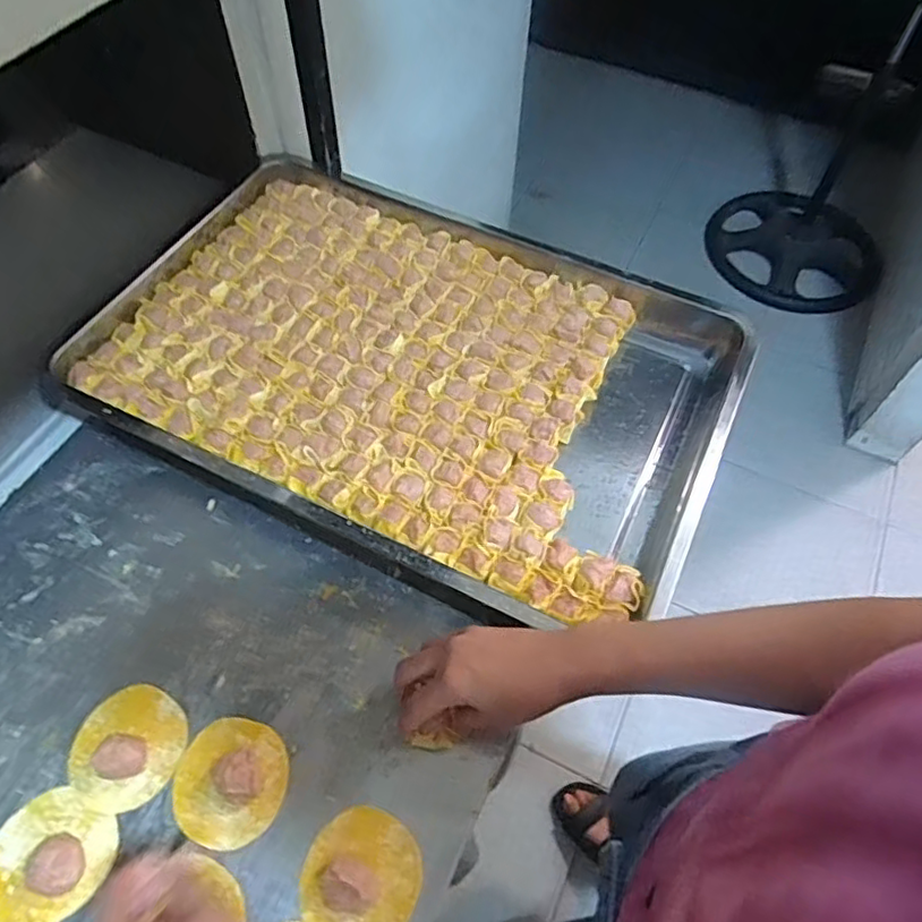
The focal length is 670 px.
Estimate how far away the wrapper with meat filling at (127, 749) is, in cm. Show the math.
Opposite edges: (157, 686), (96, 809)
Physical size ≈ 9.8 cm
Apparent size = sqrt((157 - 96)^2 + (809 - 686)^2) = 137 px
Distance = focal length * physical size / apparent size = 670 * 9.8 / 137 = 47.9 cm
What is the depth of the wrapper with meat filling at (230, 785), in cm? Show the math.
Opposite edges: (229, 717), (229, 852)
Physical size ≈ 9.5 cm
Apparent size = 852 - 717 = 135 px
Distance = focal length * physical size / apparent size = 670 * 9.5 / 135 = 47.1 cm
